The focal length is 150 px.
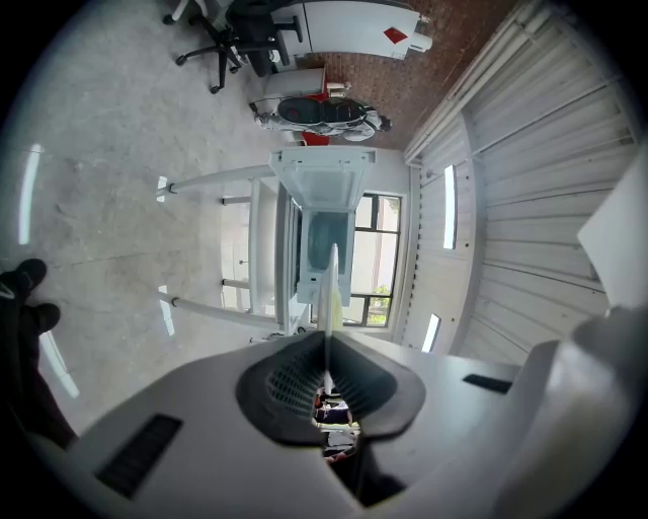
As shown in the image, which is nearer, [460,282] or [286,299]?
[286,299]

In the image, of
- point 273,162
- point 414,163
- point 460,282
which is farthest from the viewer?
point 414,163

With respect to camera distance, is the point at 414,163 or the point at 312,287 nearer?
the point at 312,287

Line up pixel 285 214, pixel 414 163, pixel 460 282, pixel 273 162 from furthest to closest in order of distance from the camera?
pixel 414 163
pixel 460 282
pixel 285 214
pixel 273 162

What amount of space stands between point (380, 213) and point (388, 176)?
828 millimetres

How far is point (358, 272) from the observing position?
3.428m

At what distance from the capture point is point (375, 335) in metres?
3.403

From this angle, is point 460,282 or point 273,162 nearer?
point 273,162

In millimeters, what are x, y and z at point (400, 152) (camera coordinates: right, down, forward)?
(1711, -2391, 2852)

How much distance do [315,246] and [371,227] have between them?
294.4 centimetres

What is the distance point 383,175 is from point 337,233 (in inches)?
123.89

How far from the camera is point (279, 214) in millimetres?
521

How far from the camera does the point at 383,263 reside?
3.364m

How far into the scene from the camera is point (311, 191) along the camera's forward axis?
423 millimetres

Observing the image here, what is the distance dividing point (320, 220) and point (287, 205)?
0.148 meters

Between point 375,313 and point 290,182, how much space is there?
371.8 cm

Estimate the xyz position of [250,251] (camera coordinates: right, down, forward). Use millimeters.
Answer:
(-318, -26, 615)

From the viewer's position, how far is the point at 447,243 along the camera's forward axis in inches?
63.63

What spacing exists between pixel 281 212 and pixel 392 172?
3377mm

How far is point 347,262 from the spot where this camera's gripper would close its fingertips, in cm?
50.3

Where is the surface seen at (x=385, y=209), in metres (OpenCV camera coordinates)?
(1.357, -1.095, 3.219)

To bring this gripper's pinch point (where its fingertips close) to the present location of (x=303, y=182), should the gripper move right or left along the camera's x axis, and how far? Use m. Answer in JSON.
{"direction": "left", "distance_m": 0.064}

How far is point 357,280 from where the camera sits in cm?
344.9

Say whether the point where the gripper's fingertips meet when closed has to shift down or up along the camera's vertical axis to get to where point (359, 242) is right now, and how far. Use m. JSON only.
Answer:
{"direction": "up", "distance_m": 0.392}

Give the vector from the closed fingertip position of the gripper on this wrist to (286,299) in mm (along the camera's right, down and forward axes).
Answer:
(-155, 105, 448)

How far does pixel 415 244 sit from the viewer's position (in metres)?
2.970

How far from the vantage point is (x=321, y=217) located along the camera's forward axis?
23.50 inches
